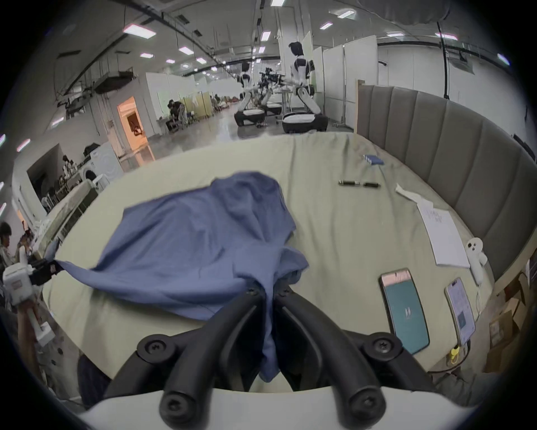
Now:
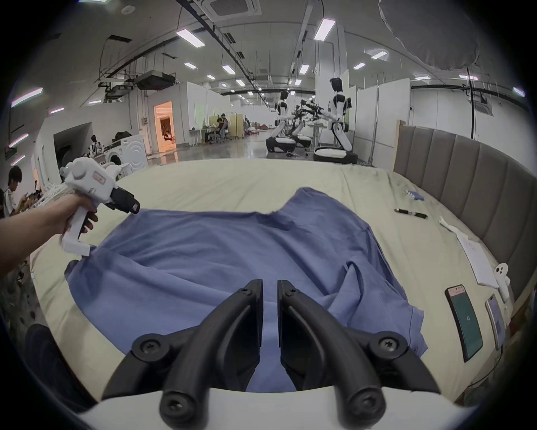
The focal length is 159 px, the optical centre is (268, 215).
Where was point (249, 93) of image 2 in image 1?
[213, 69]
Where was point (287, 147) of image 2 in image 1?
[256, 118]
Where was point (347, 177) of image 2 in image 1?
[298, 150]
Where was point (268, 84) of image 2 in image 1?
[230, 56]
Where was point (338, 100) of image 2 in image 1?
[299, 65]
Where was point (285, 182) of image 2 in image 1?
[231, 171]
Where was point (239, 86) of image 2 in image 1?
[201, 64]
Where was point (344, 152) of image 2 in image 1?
[312, 116]
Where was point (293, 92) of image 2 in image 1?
[258, 60]
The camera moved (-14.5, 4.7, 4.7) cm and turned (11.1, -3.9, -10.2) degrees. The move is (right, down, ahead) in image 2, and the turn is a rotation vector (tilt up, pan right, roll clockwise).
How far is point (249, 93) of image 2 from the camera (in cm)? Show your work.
In image 1: (213, 69)
Lens distortion: too large to triangulate
Depth ≈ 618.4 cm
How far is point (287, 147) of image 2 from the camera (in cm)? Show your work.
In image 1: (256, 118)
Lens distortion: too large to triangulate
Depth ≈ 355.1 cm
